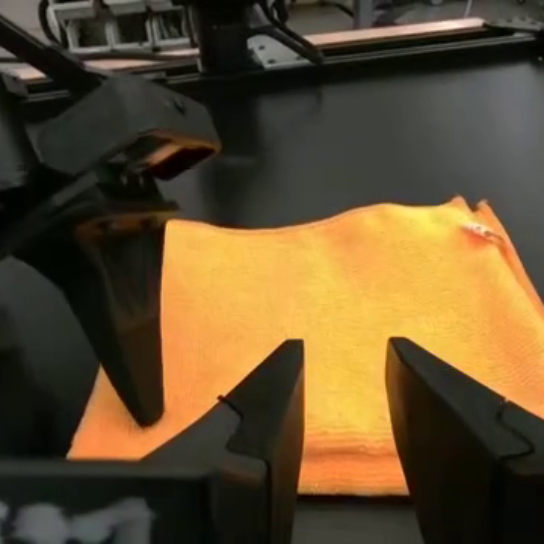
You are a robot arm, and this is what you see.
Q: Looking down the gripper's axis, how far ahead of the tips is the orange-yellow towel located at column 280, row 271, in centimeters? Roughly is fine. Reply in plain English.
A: Along where the gripper points, the separation between its tips and the orange-yellow towel located at column 280, row 271 is 15 centimeters.
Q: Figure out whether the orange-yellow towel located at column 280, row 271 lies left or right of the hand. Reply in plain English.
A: For alignment with the orange-yellow towel located at column 280, row 271, the direction of travel is left.
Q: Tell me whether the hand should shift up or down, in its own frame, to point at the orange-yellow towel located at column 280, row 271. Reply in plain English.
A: For pointing at the orange-yellow towel located at column 280, row 271, the required vertical shift in the gripper's frame is down.
